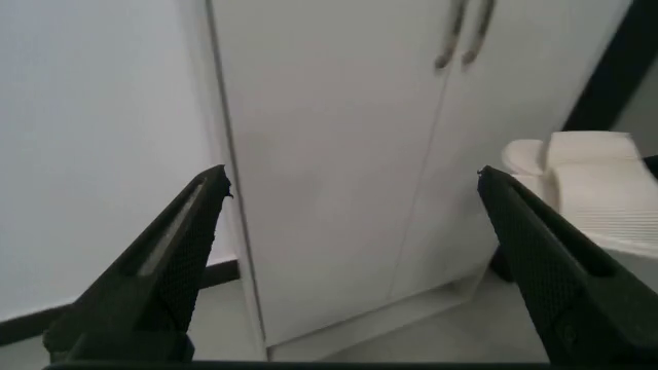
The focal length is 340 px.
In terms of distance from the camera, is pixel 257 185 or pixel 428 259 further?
pixel 428 259

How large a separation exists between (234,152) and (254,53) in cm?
10.3

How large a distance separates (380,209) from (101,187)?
513 millimetres

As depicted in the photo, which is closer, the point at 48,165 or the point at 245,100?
the point at 245,100

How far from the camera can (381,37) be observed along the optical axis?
34.3cm

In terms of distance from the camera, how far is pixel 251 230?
0.425m

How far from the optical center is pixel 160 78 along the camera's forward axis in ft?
1.810

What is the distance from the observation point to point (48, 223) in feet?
1.994

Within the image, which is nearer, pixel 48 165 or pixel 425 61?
pixel 425 61

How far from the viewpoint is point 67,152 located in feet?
1.823

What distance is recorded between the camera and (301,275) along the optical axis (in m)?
0.538

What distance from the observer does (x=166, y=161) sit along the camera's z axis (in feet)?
2.073

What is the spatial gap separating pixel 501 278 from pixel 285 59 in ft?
3.046

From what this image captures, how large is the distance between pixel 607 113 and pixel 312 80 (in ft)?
1.697

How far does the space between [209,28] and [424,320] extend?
32.50 inches

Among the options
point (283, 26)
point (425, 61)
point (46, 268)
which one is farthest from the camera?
point (46, 268)

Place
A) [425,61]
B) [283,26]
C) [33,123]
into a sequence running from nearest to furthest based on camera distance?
[283,26], [425,61], [33,123]

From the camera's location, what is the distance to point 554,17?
43.0cm

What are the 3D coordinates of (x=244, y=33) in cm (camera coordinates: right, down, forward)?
(-7.0, -13.4, 28.4)

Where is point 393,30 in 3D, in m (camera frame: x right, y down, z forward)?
(0.071, -0.166, 0.344)

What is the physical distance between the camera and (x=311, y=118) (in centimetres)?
36.5

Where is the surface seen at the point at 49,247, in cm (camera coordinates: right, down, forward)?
(-53.3, 11.3, 63.3)

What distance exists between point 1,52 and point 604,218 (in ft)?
2.510
